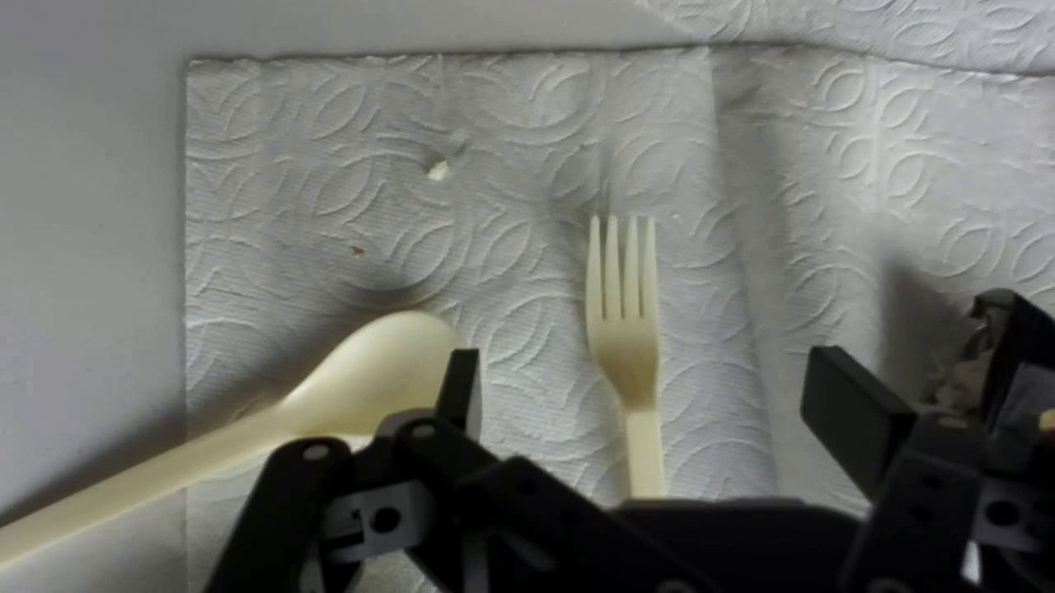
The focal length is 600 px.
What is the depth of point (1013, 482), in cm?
11.1
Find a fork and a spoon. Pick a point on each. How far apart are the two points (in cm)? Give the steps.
Fork: pixel (621, 305), depth ≈ 19.6 cm
Spoon: pixel (379, 375), depth ≈ 17.9 cm
Offset in the image plane ≈ 7.7 cm
Depth offset = 19.6 - 17.9 = 1.7 cm
Distance = √(offset in the image plane² + depth offset²) = √(7.7² + 1.7²) = 7.9 cm
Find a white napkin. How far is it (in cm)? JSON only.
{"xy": [836, 174], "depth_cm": 20.2}
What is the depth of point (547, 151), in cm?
20.6
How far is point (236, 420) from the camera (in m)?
0.178
